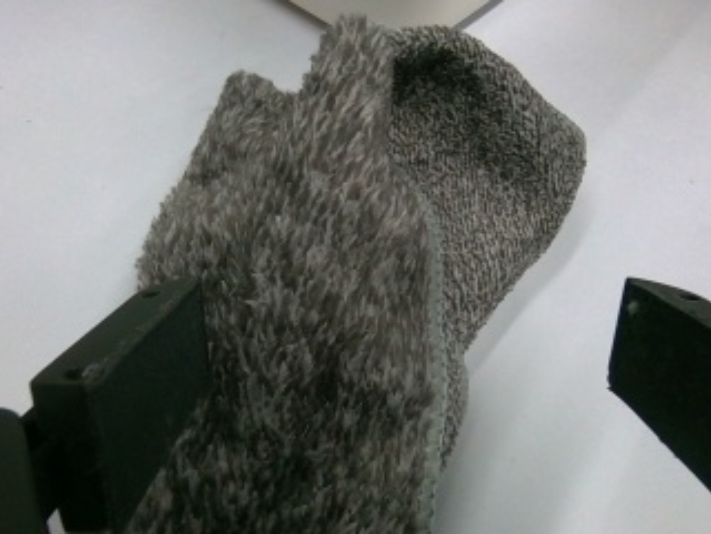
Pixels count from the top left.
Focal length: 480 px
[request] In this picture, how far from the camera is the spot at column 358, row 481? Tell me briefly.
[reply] Roughly 104mm from the viewpoint.
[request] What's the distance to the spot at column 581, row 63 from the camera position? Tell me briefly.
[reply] Estimated at 252mm.
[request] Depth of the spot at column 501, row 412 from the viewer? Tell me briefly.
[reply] It's 150mm away.
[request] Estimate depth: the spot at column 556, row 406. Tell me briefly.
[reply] Roughly 152mm from the viewpoint.
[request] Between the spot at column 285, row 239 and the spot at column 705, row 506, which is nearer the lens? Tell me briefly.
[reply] Should be the spot at column 285, row 239.
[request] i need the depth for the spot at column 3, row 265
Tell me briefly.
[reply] Looks like 163mm.
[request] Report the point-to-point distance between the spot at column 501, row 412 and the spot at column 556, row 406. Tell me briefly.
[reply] About 19mm apart.
